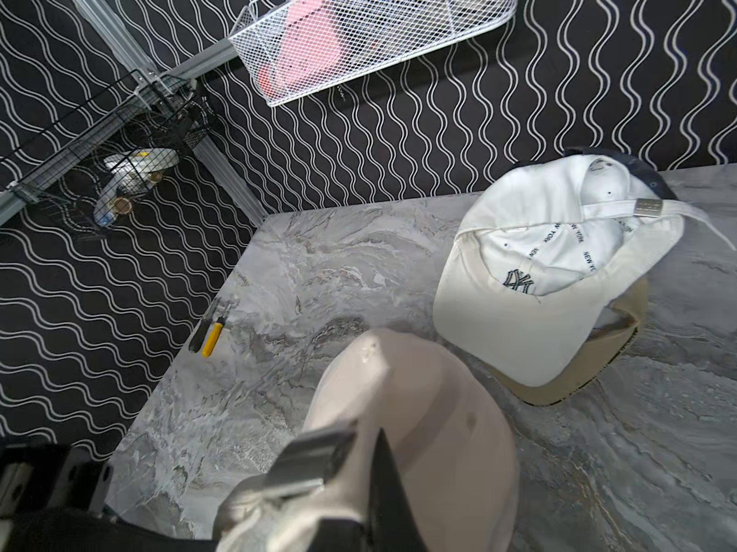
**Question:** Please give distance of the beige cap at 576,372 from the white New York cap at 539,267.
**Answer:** 0.116 m.

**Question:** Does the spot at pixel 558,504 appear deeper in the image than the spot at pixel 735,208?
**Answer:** No.

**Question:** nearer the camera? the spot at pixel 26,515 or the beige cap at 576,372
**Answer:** The spot at pixel 26,515.

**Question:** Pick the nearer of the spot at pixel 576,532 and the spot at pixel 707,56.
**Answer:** The spot at pixel 576,532.

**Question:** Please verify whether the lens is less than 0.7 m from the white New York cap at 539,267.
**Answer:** Yes.

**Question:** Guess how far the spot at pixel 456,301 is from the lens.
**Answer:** 0.414 m.

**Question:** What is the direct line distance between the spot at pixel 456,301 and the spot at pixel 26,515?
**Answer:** 0.389 m.

